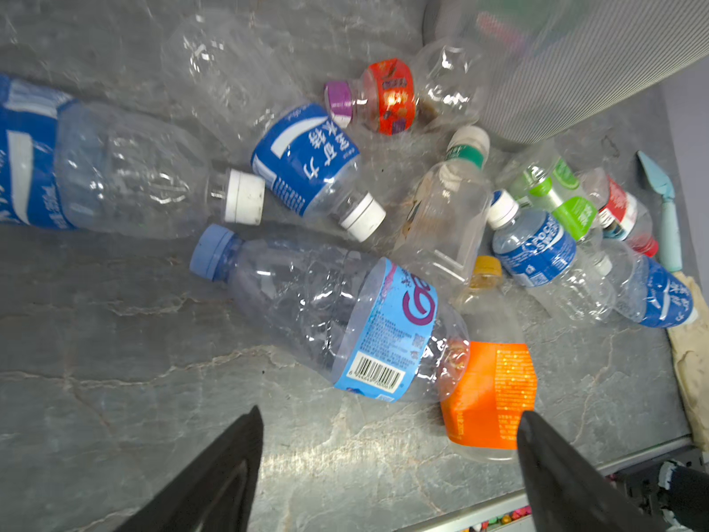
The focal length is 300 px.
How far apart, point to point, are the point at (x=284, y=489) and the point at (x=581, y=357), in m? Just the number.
0.350
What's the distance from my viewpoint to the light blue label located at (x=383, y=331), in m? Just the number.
0.204
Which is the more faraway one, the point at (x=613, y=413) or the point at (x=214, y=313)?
point at (x=613, y=413)
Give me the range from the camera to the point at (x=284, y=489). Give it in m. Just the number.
0.216
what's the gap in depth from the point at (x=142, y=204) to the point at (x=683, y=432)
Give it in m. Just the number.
0.225
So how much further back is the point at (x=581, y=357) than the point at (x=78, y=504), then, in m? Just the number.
0.158
